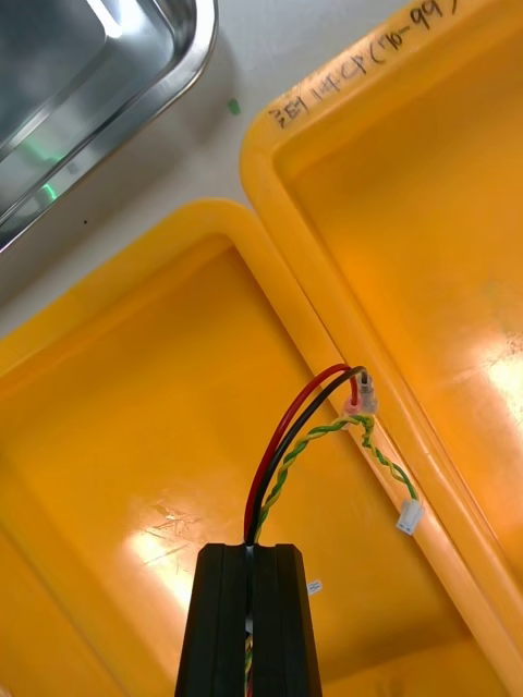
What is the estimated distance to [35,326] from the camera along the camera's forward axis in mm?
210

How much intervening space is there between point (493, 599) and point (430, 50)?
24.8 cm

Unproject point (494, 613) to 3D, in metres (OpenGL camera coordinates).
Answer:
(0.120, -0.131, -0.210)

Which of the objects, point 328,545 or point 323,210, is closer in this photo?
point 323,210

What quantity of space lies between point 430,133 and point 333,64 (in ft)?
0.283

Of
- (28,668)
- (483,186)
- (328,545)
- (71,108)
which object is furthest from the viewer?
(28,668)

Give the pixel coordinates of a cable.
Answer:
(280, 429)

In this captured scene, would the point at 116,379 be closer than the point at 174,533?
Yes

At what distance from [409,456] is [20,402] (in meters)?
0.254

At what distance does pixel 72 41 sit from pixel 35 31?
0.073ft

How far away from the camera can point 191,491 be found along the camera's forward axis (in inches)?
11.62

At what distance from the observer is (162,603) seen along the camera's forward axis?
1.051ft

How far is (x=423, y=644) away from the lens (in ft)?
0.981

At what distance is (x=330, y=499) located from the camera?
283 mm

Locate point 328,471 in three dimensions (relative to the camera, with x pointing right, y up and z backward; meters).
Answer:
(0.049, -0.080, -0.279)

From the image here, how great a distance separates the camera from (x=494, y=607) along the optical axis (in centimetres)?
21.0

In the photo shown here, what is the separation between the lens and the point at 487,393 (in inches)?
9.91

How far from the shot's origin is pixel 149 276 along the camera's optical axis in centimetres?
19.7
